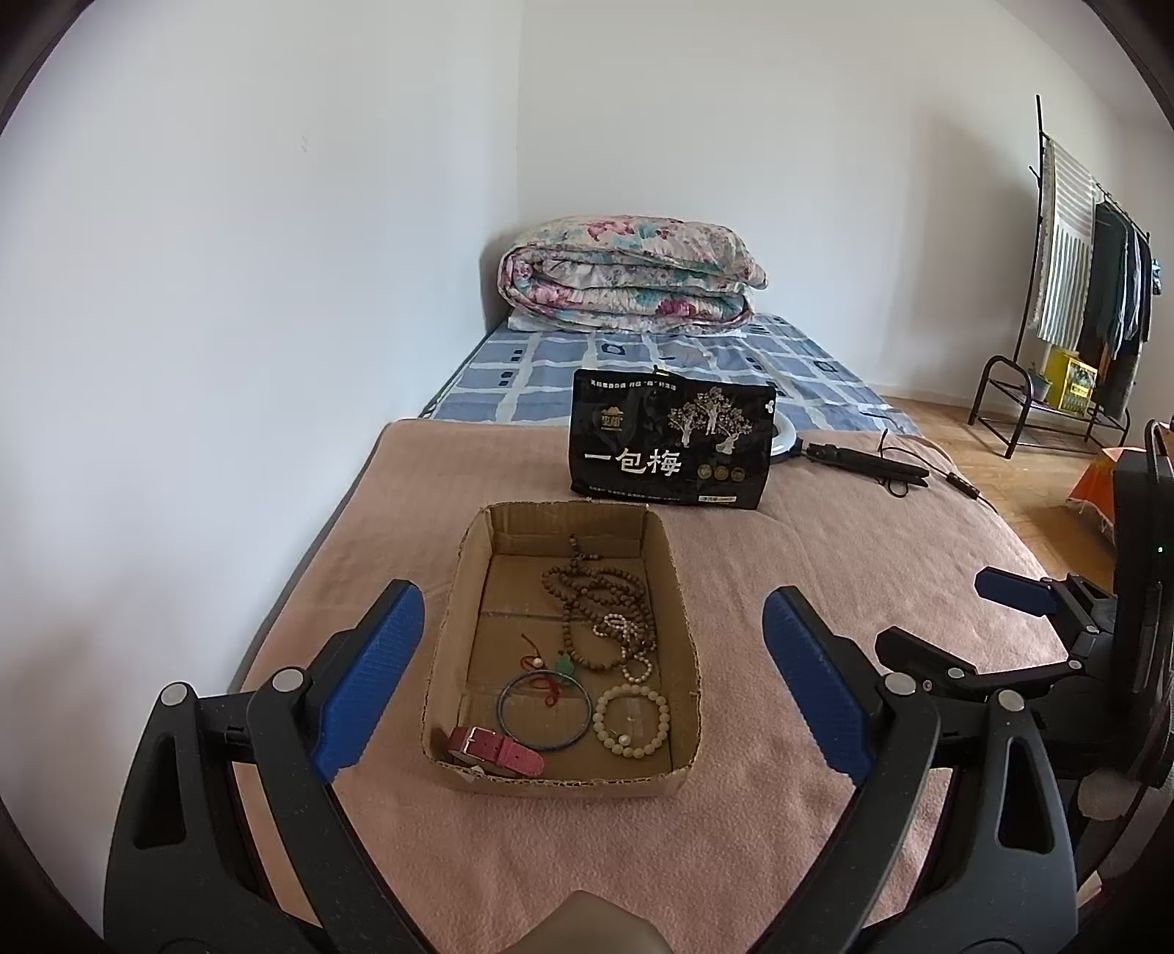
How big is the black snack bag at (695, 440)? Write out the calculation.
Real size ≈ 23.9 cm
Edges: (568, 430), (771, 446)
Apparent size = √((771 - 568)² + (446 - 430)²) = 204 px
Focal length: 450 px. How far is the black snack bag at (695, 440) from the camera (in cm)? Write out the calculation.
Depth = focal length · real size / apparent size = 450 · 23.9 / 204 = 52.7 cm
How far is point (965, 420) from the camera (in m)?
1.63
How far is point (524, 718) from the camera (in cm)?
29.6
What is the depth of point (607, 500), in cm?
54.6
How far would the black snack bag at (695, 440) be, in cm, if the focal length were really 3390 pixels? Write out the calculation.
Depth = focal length · real size / apparent size = 3390 · 23.9 / 204 = 397.2 cm
